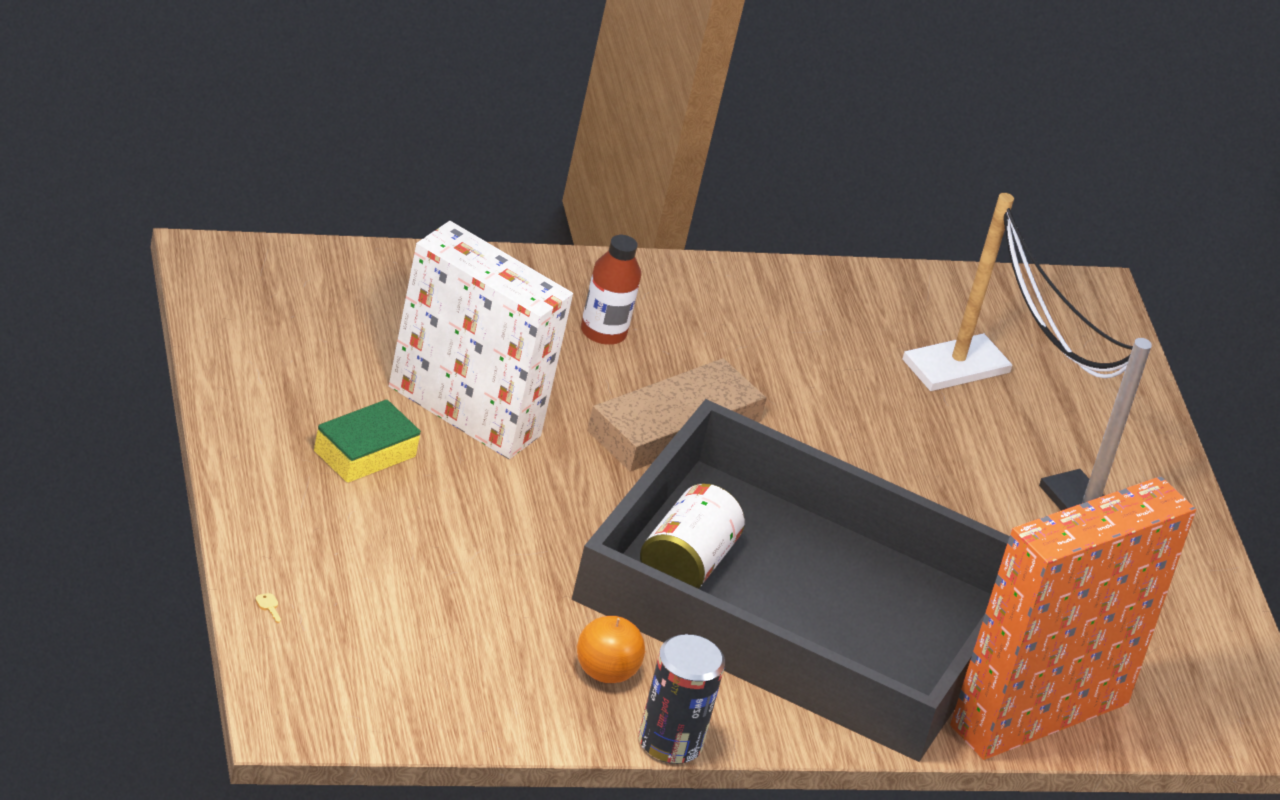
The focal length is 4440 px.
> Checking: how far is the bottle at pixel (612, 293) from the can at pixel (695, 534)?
approx. 0.4 m
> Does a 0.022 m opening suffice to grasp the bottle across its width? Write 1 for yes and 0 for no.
0
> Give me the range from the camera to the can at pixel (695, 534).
approx. 4.6 m
